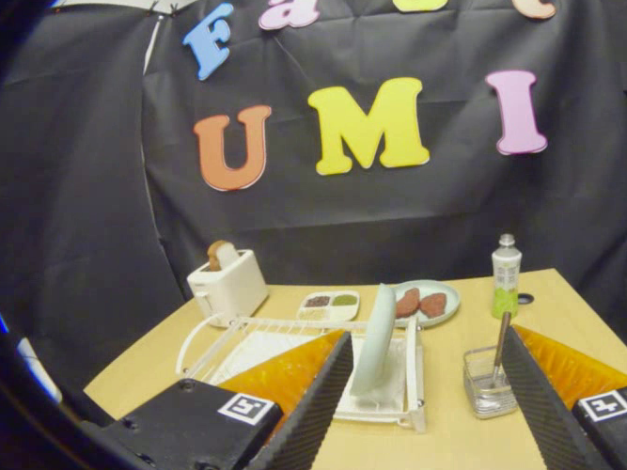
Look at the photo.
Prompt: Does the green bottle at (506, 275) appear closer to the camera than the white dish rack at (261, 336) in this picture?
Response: Yes

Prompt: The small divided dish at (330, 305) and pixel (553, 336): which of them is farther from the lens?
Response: The small divided dish at (330, 305)

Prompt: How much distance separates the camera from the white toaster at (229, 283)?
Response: Around 73.0 cm

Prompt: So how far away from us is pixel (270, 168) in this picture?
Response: Around 94.8 cm

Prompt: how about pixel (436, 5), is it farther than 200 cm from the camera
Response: No

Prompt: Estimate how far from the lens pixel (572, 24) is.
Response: Around 45.2 cm

